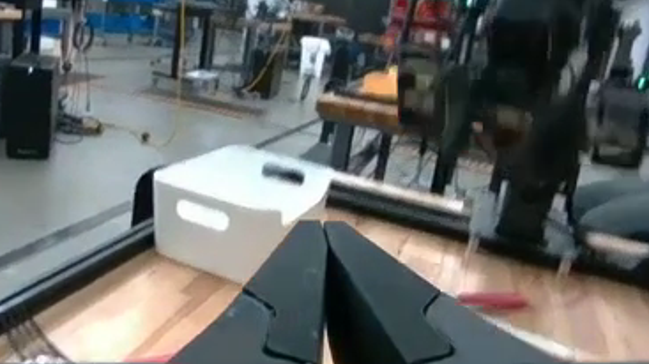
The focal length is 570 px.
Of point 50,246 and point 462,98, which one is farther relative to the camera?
point 50,246

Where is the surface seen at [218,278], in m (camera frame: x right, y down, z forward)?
(-0.103, 0.092, 0.552)

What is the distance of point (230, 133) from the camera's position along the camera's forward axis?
4716mm

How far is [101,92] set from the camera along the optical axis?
5122 mm

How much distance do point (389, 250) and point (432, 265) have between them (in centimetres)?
5.3

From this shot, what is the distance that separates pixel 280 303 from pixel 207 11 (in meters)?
5.726

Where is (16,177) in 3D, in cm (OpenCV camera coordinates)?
(-169.1, -2.2, 301.0)

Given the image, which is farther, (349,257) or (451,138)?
(451,138)

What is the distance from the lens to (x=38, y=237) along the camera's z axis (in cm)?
241.3

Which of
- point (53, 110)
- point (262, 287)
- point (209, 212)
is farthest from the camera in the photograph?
point (53, 110)

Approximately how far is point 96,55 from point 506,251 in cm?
579.4

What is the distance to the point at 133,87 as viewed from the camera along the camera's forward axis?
549.4cm

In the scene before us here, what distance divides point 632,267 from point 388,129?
3.673 feet

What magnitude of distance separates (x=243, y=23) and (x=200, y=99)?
84.5cm

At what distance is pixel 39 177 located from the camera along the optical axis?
10.061 ft

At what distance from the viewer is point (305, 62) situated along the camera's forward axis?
17.593ft

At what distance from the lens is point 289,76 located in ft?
18.655

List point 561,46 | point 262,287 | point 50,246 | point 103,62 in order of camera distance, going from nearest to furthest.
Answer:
1. point 262,287
2. point 561,46
3. point 50,246
4. point 103,62

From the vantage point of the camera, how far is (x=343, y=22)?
518.4cm

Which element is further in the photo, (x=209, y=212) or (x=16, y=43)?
(x=16, y=43)

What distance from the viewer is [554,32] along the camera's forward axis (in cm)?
41.6

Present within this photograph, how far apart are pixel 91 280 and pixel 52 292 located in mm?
48

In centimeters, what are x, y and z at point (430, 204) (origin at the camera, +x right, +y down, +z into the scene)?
(15.0, 3.1, 84.3)
